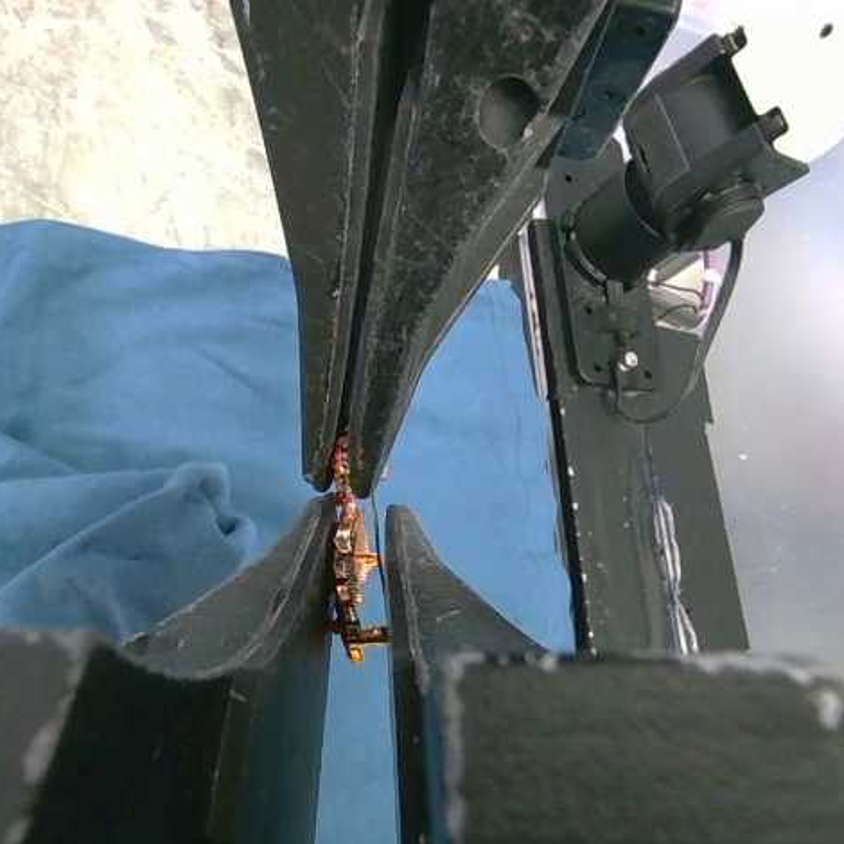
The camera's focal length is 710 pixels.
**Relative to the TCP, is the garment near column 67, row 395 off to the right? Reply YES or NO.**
NO

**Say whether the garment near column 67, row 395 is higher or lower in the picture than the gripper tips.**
In the picture, the garment near column 67, row 395 appears higher than the gripper tips.

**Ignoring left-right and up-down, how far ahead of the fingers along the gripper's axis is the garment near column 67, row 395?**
13.0 cm along the approach axis.

